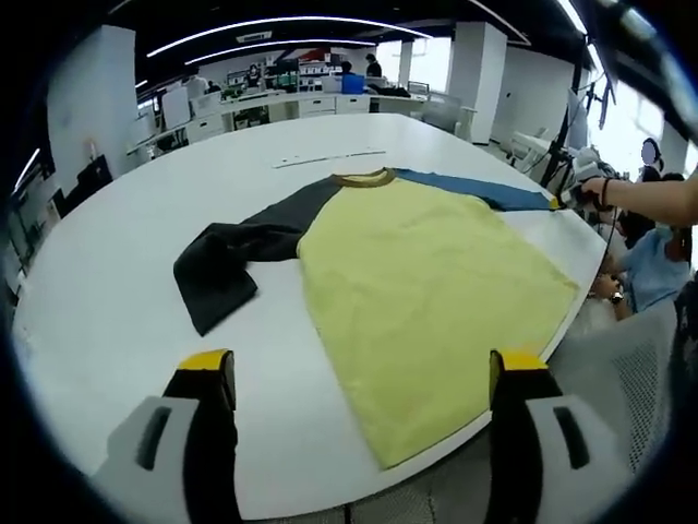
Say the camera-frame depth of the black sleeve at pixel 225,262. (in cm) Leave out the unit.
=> 23.9
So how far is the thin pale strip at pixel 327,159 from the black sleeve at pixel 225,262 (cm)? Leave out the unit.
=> 37.7
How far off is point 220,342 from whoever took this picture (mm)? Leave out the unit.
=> 191
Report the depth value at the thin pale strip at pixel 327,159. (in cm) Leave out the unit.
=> 51.7
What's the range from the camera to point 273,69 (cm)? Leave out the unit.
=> 374.5
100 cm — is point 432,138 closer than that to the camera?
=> yep
